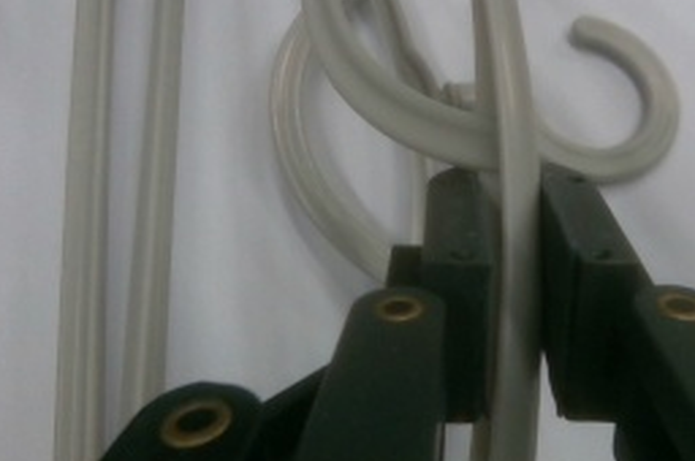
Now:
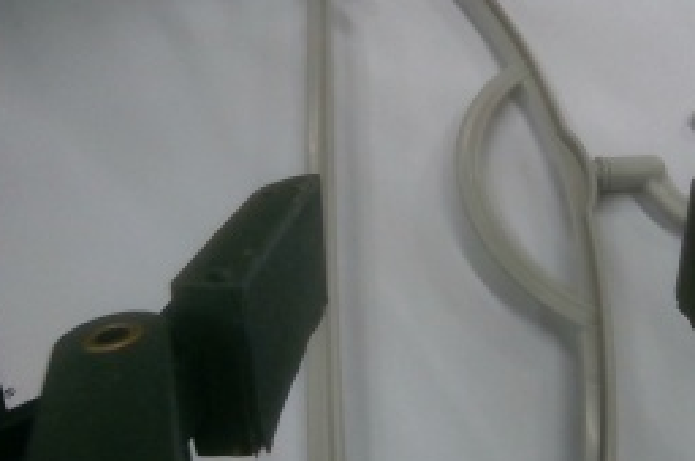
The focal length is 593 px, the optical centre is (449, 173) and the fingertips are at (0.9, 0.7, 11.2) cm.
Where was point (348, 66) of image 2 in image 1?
out of view
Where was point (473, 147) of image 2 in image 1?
[298, 73]
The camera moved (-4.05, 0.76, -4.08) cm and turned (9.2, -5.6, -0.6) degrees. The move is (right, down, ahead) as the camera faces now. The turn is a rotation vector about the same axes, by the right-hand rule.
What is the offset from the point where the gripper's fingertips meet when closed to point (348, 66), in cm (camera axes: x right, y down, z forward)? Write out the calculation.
In image 1: out of view, so can't triangulate
Depth ≈ 27.3 cm
Right of the camera = (x - centre x) × depth / focal length = (348 - 449) × 27.3 / 593 = -4.6 cm
Down from the camera = (y - centre y) × depth / focal length = (66 - 173) × 27.3 / 593 = -4.9 cm
From the fingertips = (right, down, depth) - fingertips = (-4.6, -4.9, 27.3) - (0.9, 0.7, 11.2) = (-5.5, -5.6, 16.1) cm
Between the fingers? no
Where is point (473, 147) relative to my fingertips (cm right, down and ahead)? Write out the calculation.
In image 1: (298, 73)
Lens distortion: small
With the camera's turn undone = (298, 73) rotated by (-9.2, 5.6, 0.6) degrees = (361, 169)
Disparity in x = 361 - 473 = -112 px
Pixels from centre = 361 - 449 = -88 px
Depth = (focal length × move right - pixels from centre × move ahead) / disparity = (593 × (-4.05) - (-88) × (-4.08)) / (-112) = (-2401.65 - 359.04) / (-112) = -2760.69 / (-112) = 24.6 cm
Right of the camera = (x - centre x) × depth / focal length = (473 - 449) × 24.6 / 593 = 1.0 cm
Down from the camera = (y - centre y) × depth / focal length = (147 - 173) × 24.6 / 593 = -1.1 cm
From the fingertips = (right, down, depth) - fingertips = (1.0, -1.1, 24.6) - (0.9, 0.7, 11.2) = (0.1, -1.8, 13.4) cm
Between the fingers? no
